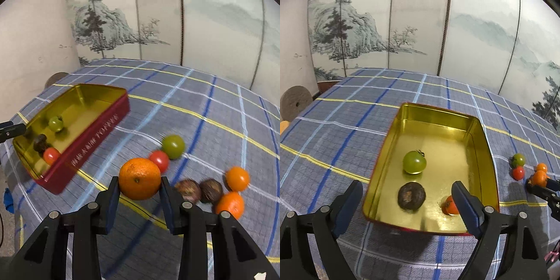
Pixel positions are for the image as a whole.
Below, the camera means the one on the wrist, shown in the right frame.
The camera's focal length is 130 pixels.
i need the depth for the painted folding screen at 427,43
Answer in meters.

From where the picture was taken, the painted folding screen at 427,43 is about 0.711 m away.

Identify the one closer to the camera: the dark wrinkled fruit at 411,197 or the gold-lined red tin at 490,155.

Looking at the dark wrinkled fruit at 411,197 and the gold-lined red tin at 490,155, the camera sits closer to the dark wrinkled fruit.

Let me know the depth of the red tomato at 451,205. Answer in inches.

The red tomato at 451,205 appears at a camera distance of 6.3 in.

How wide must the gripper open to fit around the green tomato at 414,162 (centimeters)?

A gripper closing on the green tomato at 414,162 needs an opening of about 3.7 cm.

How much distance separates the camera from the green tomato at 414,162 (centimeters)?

From the lens, the green tomato at 414,162 is about 19.8 cm away.

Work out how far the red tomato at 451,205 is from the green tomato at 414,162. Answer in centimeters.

The red tomato at 451,205 and the green tomato at 414,162 sit about 8.4 cm from each other.

